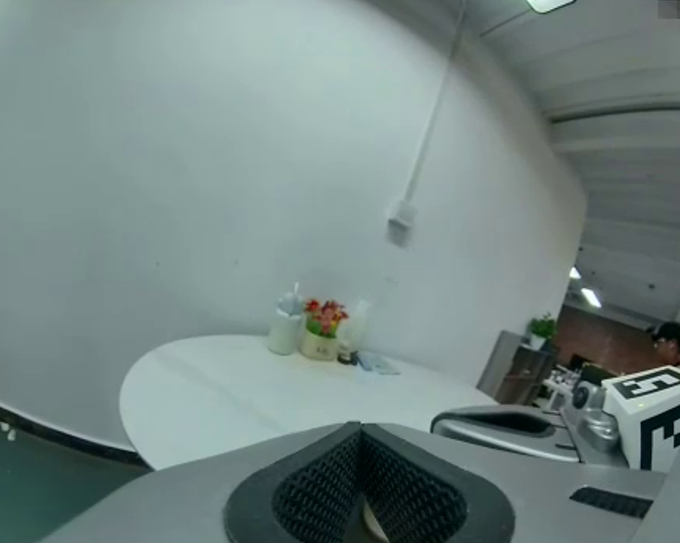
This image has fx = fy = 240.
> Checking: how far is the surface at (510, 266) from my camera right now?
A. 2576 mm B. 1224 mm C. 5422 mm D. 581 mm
B
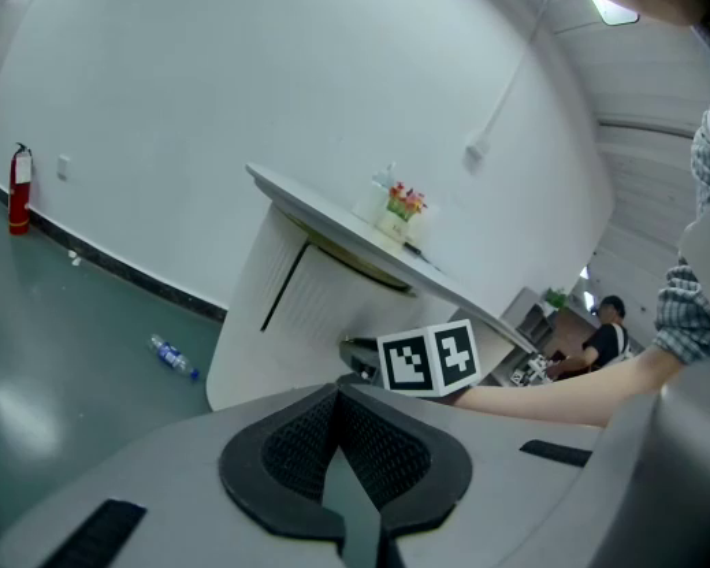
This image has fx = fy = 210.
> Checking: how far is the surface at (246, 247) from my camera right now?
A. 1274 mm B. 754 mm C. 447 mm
B
